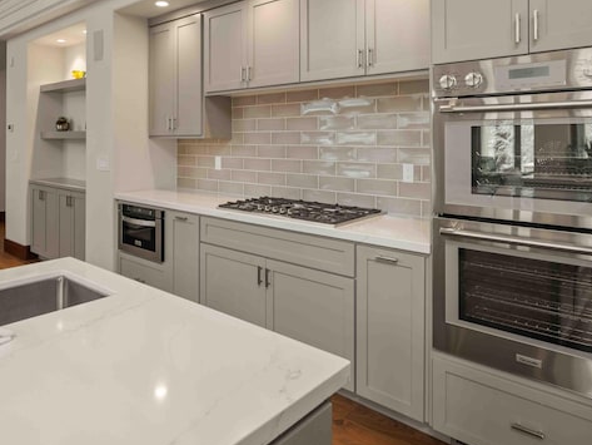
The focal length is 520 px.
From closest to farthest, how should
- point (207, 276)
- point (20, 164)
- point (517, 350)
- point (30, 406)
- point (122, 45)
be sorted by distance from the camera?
1. point (30, 406)
2. point (517, 350)
3. point (207, 276)
4. point (122, 45)
5. point (20, 164)

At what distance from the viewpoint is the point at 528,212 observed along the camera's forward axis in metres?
2.02

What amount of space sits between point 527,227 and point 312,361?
4.23ft

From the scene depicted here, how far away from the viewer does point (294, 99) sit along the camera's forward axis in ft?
11.8

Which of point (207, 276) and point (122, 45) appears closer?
point (207, 276)

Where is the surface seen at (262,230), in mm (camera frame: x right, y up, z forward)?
(-196, -44, 2984)

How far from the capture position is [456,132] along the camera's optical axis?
7.14 feet

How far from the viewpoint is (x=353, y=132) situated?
3.31 metres

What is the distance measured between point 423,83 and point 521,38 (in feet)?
3.32

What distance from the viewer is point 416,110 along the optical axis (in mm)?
3021

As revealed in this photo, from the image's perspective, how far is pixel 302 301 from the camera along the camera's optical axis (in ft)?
9.26

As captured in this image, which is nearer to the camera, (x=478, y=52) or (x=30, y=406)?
(x=30, y=406)

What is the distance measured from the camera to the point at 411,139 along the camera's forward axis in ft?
10.0

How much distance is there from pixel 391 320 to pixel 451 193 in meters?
0.66

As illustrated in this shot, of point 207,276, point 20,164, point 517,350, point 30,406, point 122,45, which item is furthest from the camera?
point 20,164

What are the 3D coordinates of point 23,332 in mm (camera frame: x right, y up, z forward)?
(-638, -258, 1181)

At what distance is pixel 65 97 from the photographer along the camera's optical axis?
19.1ft

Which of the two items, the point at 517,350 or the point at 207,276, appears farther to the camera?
the point at 207,276

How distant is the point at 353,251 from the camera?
2575mm

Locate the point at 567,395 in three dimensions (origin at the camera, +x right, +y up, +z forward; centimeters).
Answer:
(100, -64, 196)

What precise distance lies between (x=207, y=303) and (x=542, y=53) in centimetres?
238

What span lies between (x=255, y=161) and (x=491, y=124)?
2136mm

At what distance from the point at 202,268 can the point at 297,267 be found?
852 millimetres
